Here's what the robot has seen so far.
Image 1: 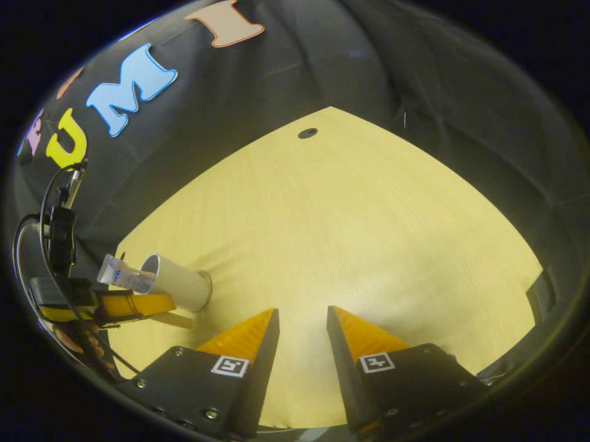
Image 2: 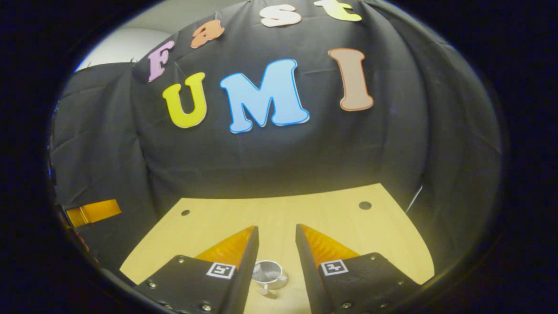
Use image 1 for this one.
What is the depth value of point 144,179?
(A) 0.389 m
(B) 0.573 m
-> B
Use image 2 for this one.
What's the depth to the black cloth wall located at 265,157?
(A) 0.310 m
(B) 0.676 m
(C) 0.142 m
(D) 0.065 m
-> B
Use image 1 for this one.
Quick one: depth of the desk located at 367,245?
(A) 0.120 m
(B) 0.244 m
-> B
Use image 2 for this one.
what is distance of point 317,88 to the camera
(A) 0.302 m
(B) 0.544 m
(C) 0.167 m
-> B
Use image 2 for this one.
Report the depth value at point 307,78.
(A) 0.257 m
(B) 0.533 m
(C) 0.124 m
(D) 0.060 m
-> B
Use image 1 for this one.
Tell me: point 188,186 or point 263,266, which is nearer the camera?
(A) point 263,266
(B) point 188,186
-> A
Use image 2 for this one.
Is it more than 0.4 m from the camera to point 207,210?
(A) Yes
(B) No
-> A
